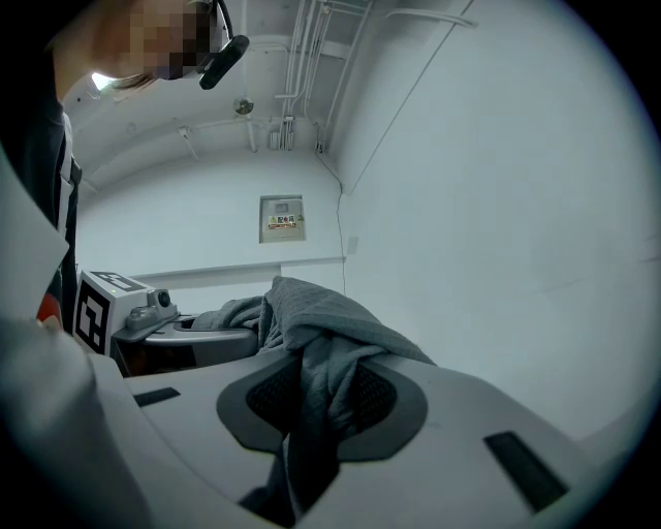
1. How do the spot at <363, 206> and the spot at <235, 367> compare, which is closer to the camera? Tell me briefly.
Should be the spot at <235, 367>.
2. quick check: the spot at <454, 337> or the spot at <427, 282> closer to cam? Tell me briefly.
Should be the spot at <454, 337>.
